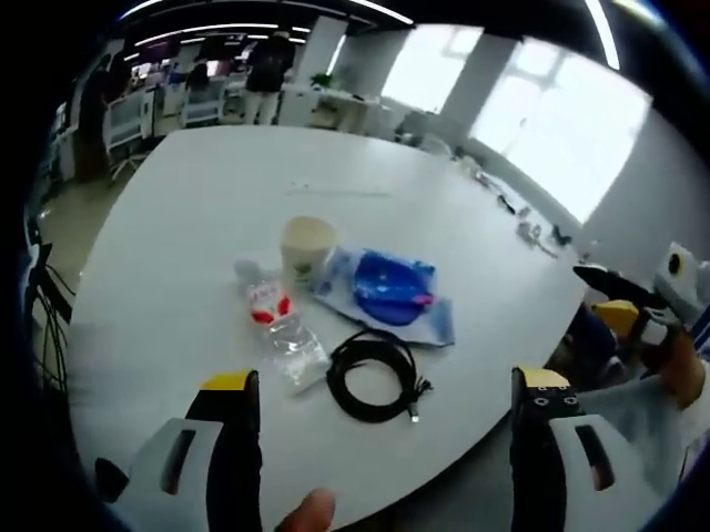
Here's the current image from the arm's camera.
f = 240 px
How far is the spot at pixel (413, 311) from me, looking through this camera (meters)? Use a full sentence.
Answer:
The spot at pixel (413, 311) appears at a camera distance of 0.35 m.
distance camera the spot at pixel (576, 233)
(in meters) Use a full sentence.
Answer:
The range from the camera to the spot at pixel (576, 233) is 1.69 m.
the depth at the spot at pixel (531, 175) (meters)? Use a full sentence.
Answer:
Judging by eye, the spot at pixel (531, 175) is 1.99 m from the camera.
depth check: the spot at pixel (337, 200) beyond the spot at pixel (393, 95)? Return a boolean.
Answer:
False
